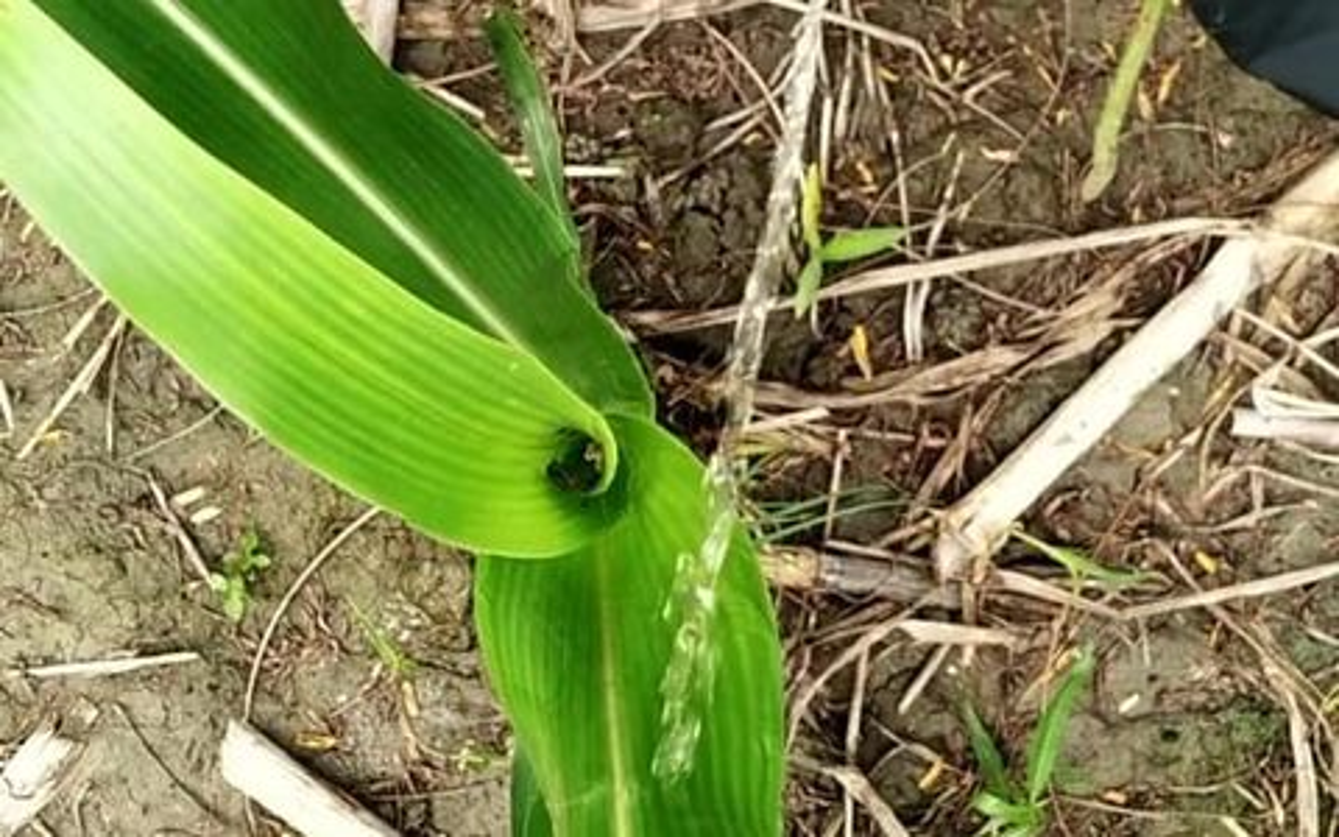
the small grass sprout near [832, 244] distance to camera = 98 centimeters.
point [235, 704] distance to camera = 101 centimeters.
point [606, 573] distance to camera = 88 centimeters.
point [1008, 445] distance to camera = 100 centimeters.
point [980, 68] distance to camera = 100 centimeters.
